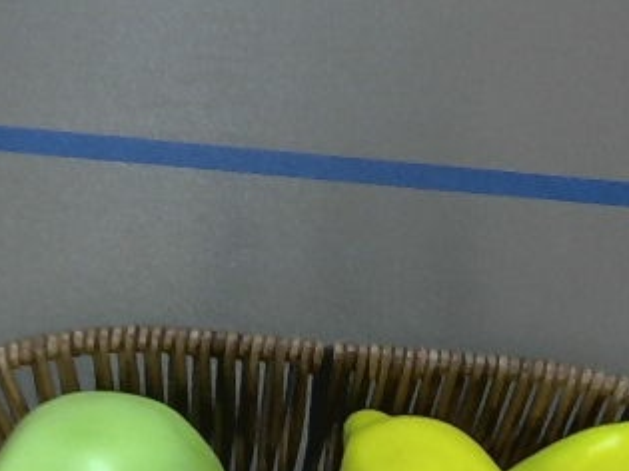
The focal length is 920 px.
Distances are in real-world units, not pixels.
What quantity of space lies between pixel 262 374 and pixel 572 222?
0.132 metres

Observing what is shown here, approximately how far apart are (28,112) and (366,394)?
15.5 cm

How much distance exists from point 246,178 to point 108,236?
0.163 ft

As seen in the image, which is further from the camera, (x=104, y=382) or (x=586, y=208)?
(x=586, y=208)

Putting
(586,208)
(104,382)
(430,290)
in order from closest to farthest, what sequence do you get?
1. (104,382)
2. (430,290)
3. (586,208)

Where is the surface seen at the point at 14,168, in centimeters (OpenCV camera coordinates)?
(-9.8, -2.2, 29.9)

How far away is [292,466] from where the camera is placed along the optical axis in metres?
0.249

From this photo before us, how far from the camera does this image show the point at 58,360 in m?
0.231

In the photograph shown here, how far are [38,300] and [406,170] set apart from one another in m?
0.129

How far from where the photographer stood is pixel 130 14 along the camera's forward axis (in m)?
0.335

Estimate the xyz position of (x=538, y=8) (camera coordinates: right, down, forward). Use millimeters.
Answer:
(85, -86, 359)

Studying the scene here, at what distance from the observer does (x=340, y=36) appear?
1.121 feet

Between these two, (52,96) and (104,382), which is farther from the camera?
(52,96)

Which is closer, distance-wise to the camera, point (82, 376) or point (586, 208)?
point (82, 376)

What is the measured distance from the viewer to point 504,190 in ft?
1.043

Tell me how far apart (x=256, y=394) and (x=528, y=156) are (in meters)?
0.142

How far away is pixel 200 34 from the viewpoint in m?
0.335

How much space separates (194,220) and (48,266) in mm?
48

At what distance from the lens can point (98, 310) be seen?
0.279 meters

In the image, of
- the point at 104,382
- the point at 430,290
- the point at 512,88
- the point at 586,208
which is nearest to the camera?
the point at 104,382

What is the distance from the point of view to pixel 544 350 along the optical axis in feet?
0.955

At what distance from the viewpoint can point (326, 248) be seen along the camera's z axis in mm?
299

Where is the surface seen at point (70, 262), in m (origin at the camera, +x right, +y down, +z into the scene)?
(-0.076, 0.008, 0.286)
